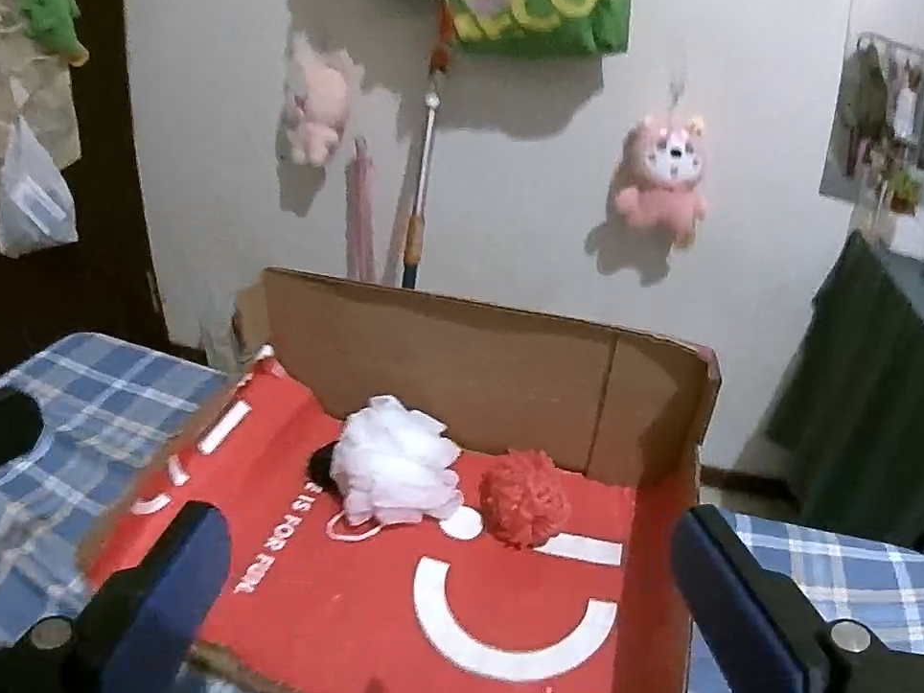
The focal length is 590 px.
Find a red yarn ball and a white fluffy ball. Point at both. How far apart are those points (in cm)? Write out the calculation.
Red yarn ball: pixel (526, 498), depth ~ 37.9 cm
White fluffy ball: pixel (395, 460), depth ~ 39.6 cm
Difference in the image plane ~ 9.0 cm
Depth difference = 39.6 - 37.9 = 1.7 cm
Straight-line distance = sqrt(difference in the image plane**2 + depth difference**2) = sqrt(9.0**2 + 1.7**2) = 9.2 cm
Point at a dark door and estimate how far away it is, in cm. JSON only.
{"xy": [103, 167], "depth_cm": 139.9}
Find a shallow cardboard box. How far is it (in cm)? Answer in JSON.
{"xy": [654, 398], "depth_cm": 41.0}
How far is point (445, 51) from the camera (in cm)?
111.4
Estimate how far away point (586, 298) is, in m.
1.307
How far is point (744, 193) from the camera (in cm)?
106.6
